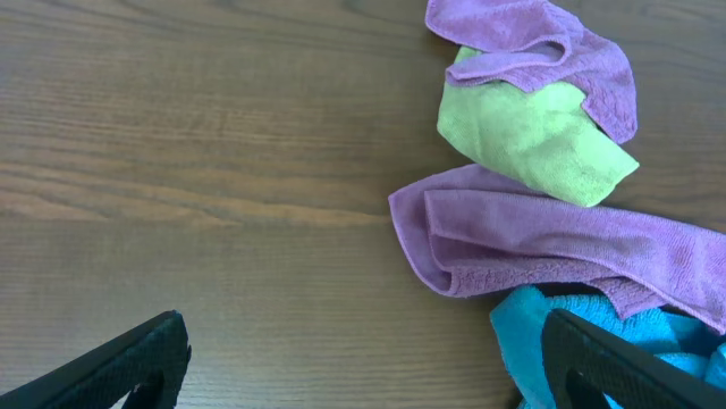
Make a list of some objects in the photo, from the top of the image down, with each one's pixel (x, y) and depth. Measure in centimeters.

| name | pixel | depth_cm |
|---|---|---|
| purple towel | [531, 46] | 34.7 |
| green towel | [543, 139] | 32.7 |
| purple towel | [465, 231] | 31.0 |
| blue towel | [685, 343] | 29.6 |

